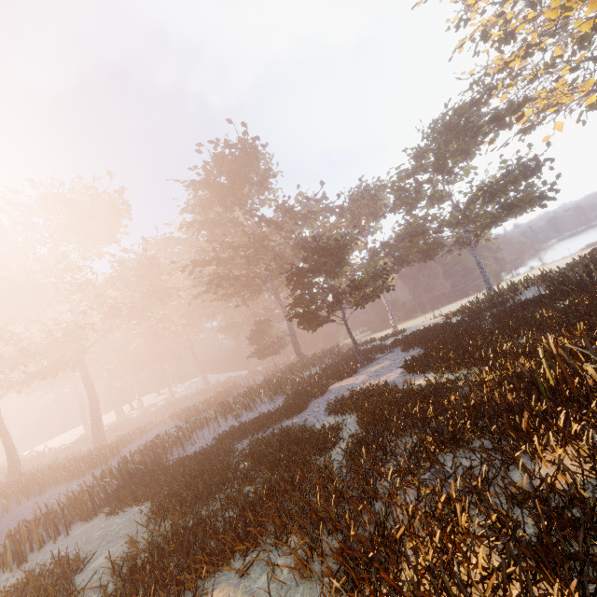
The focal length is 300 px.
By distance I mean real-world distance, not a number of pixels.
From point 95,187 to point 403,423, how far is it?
1970 inches

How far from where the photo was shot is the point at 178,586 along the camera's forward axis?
483cm

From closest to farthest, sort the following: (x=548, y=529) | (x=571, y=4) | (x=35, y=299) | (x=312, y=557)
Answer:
1. (x=548, y=529)
2. (x=312, y=557)
3. (x=571, y=4)
4. (x=35, y=299)

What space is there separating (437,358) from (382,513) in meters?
8.67

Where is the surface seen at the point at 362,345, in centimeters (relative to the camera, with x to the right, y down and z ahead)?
(641, 472, 2992)

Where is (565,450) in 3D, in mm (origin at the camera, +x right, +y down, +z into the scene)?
(3760, 2132, 4199)

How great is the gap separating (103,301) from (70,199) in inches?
507

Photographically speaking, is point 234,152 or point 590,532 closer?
point 590,532

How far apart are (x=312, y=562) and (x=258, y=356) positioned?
116 feet

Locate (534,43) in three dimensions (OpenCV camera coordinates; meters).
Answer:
(17.43, -18.88, 22.09)

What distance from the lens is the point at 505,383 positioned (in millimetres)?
6844

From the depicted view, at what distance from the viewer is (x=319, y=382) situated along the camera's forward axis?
57.8ft

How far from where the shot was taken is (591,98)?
2414cm

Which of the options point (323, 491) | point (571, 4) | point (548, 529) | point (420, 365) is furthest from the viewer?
point (571, 4)

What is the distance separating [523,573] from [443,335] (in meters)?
14.6

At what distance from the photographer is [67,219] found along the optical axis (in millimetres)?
39031

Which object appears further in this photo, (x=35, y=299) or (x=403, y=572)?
(x=35, y=299)

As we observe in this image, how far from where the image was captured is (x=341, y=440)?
27.8ft

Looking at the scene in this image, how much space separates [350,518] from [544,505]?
8.80ft

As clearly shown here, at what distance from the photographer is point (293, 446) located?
8867 mm

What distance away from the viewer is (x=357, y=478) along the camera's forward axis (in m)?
5.68

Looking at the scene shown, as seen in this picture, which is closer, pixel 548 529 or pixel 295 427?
pixel 548 529

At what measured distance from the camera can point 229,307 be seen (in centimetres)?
5419
